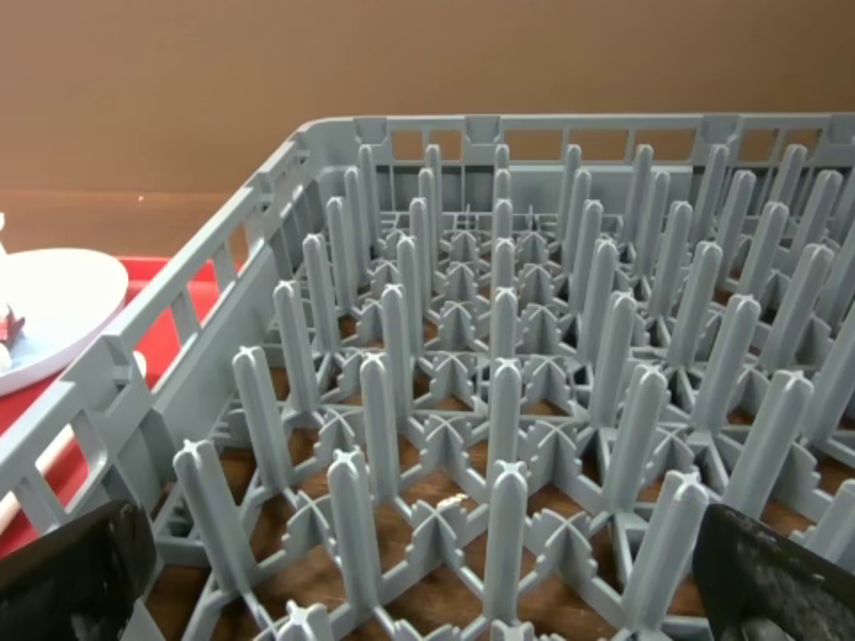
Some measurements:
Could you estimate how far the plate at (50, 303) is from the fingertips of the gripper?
roughly 44 cm
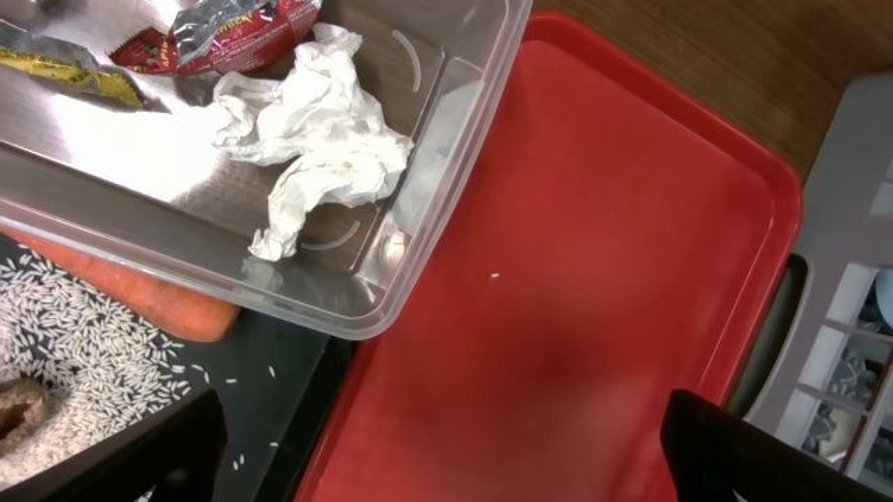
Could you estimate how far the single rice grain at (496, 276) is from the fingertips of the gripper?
roughly 22 cm
